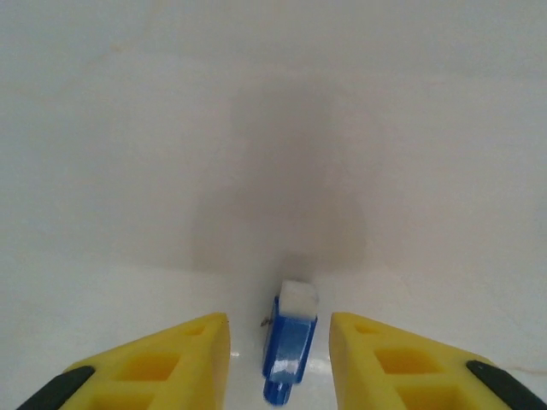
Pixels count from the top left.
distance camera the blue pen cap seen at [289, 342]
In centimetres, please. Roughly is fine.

Approx. 10cm

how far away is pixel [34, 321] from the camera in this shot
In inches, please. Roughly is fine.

Approx. 4in

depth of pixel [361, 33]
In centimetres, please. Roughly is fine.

Approx. 9cm

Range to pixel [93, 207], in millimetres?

Approx. 103mm

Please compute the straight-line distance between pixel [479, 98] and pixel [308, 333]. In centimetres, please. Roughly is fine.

Approx. 8cm

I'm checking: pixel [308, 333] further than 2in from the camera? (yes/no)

Yes

